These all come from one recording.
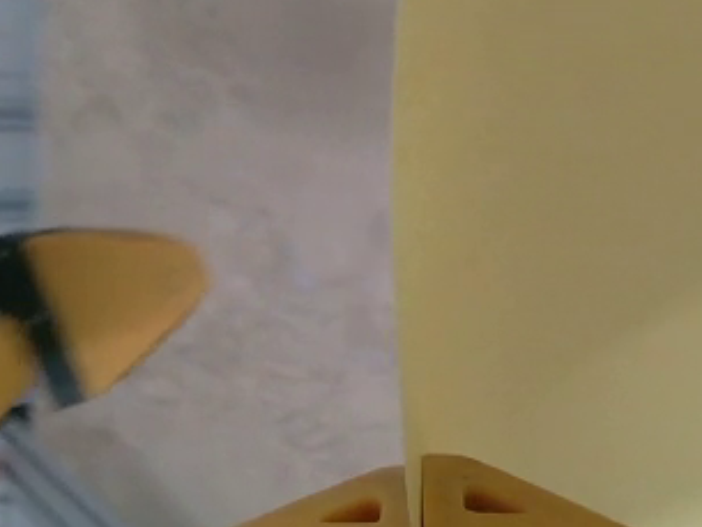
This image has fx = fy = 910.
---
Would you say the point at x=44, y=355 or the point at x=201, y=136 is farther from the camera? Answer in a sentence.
The point at x=201, y=136 is further away.
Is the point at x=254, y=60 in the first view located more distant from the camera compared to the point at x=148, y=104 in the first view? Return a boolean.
False
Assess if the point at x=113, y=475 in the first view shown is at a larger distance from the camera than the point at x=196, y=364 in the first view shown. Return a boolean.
True
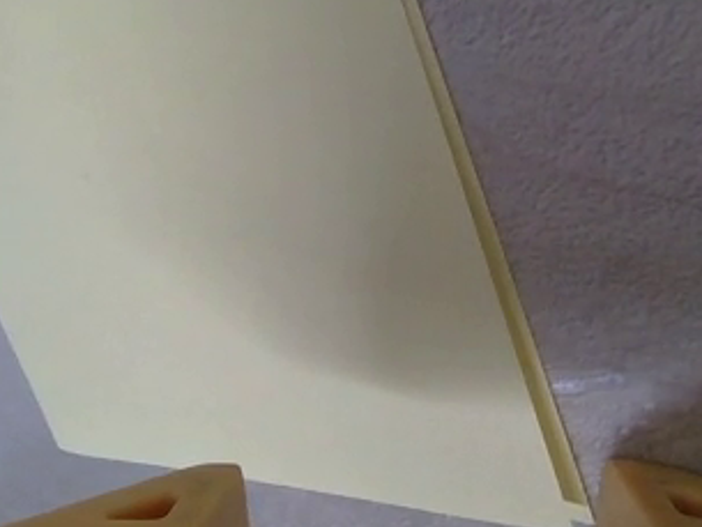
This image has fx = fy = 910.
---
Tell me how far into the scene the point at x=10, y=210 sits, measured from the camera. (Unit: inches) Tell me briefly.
Depth: 5.5 inches.
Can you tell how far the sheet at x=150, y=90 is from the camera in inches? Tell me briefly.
4.1 inches or so.
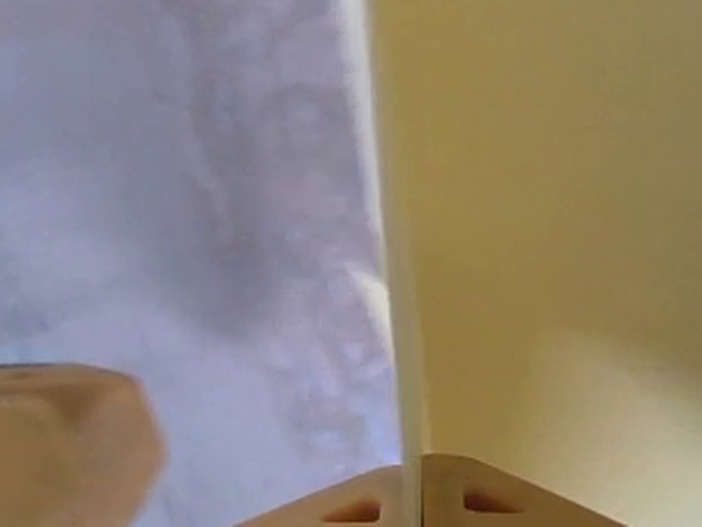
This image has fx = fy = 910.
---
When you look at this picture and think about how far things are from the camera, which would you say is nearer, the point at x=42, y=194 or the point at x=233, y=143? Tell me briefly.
Looks like the point at x=233, y=143.
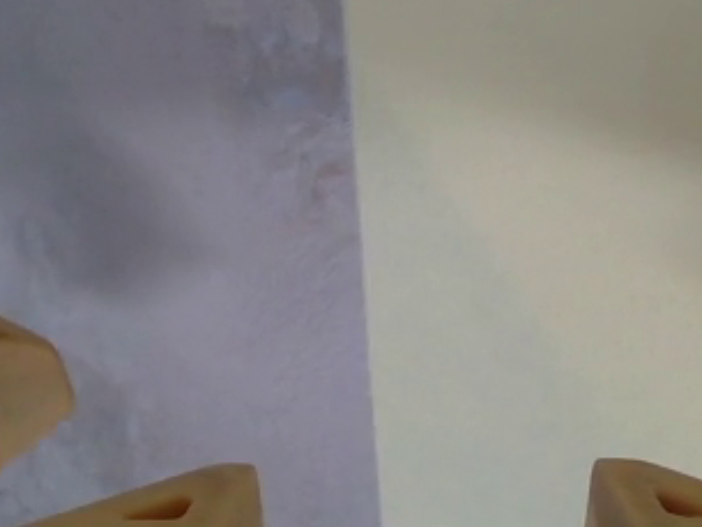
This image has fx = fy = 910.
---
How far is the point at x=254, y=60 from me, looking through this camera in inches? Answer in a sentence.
Its depth is about 7.0 inches.
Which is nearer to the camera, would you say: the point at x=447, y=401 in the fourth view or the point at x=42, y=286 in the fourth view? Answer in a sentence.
It's the point at x=447, y=401 in the fourth view.
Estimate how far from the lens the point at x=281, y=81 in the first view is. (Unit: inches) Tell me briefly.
Estimated at 17.7 inches.
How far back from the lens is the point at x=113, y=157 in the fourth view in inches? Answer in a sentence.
It's 8.9 inches away.
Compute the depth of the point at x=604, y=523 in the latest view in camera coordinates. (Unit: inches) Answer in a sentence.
That's 3.5 inches.
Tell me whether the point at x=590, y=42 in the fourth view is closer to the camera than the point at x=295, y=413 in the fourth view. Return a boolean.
True
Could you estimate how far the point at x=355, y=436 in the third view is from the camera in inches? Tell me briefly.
6.9 inches.
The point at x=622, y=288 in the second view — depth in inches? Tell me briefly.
Somewhere near 3.1 inches.
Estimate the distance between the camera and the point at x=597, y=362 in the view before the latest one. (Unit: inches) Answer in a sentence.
I'd say 4.3 inches.
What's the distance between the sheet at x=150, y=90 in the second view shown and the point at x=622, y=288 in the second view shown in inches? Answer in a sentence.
My estimate is 2.3 inches.
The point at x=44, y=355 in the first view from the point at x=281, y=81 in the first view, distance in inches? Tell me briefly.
Straight line: 7.6 inches.
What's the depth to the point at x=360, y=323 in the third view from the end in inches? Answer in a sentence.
Its depth is about 4.1 inches.
